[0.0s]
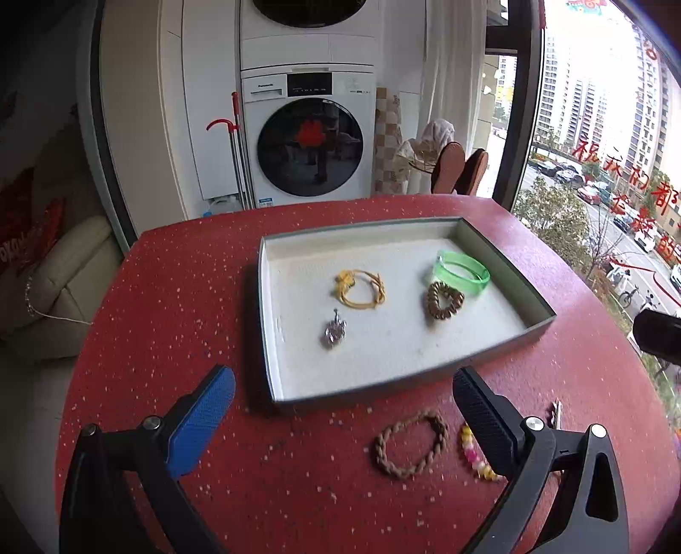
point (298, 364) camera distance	214 mm
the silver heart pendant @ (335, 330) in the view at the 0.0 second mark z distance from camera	235 mm
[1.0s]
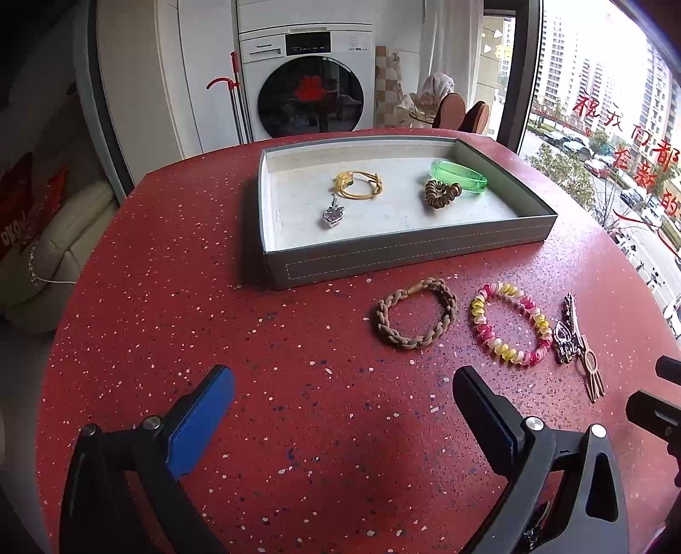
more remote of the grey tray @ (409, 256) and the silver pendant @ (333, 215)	the silver pendant
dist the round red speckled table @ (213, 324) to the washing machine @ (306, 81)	1185 mm
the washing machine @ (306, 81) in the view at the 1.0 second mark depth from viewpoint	880 mm
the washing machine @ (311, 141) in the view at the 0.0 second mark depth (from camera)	1034 mm
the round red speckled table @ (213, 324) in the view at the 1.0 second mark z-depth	168 mm
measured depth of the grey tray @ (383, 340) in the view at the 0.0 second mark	231 mm
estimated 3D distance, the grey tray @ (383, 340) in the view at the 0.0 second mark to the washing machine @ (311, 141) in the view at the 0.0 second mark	1088 mm
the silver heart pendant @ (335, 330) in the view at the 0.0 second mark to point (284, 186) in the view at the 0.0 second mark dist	1099 mm
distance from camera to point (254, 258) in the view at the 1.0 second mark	209 mm
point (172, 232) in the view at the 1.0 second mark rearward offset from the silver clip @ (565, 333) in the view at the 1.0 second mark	91 mm
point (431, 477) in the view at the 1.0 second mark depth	106 mm
